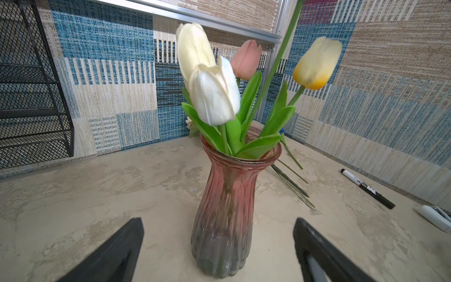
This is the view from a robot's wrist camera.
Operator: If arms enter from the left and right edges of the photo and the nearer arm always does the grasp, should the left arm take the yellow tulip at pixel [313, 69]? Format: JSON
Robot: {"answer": "no"}
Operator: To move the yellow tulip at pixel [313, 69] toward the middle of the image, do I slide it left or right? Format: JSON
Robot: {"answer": "left"}
